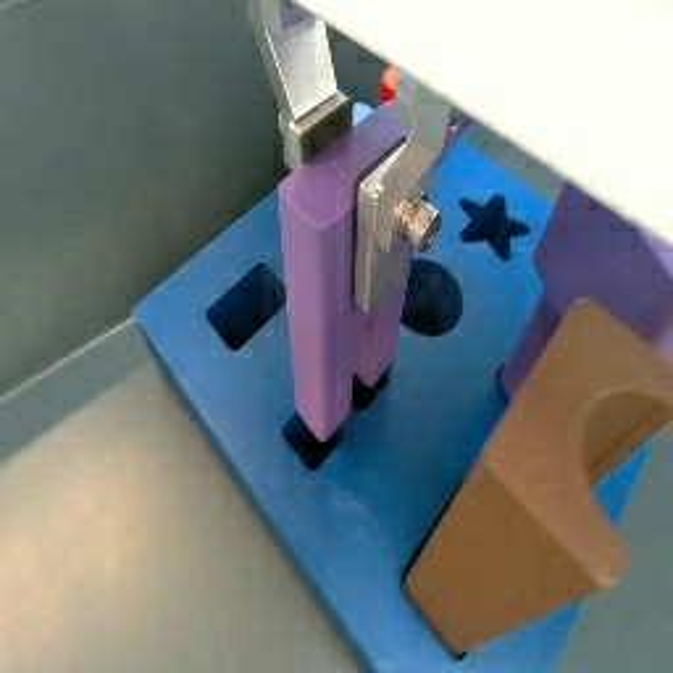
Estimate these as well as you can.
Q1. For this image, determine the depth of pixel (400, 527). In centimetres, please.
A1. approx. 17.6 centimetres

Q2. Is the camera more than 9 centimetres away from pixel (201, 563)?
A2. yes

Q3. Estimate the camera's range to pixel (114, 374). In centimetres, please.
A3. approx. 26.3 centimetres

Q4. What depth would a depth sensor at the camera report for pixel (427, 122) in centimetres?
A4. approx. 9.7 centimetres

